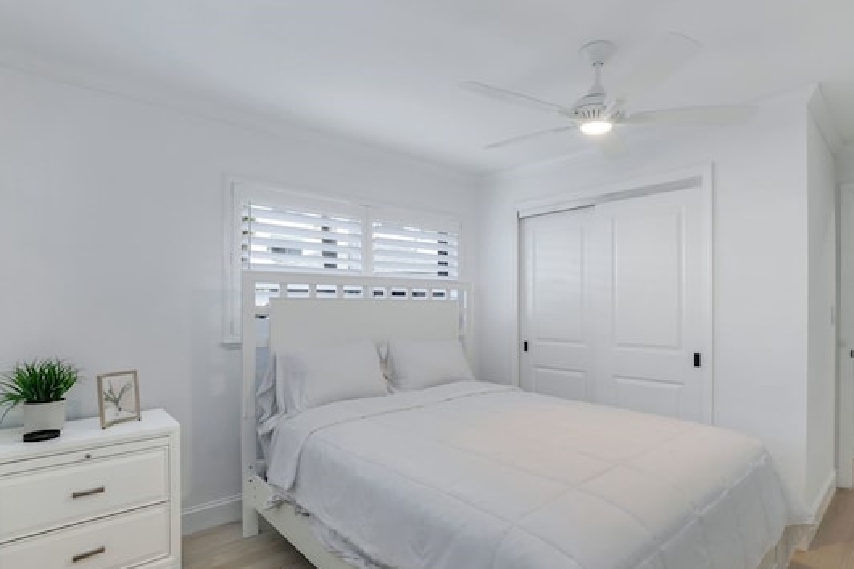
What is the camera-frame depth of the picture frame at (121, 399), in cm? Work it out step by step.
Edges: (118, 371), (118, 423)
Physical span across the line of sight: about 25.6 cm
Span in the image = 423 - 371 = 52 px
Focal length: about 460 px
Depth = focal length * physical span / span in the image = 460 * 25.6 / 52 = 226.5 cm
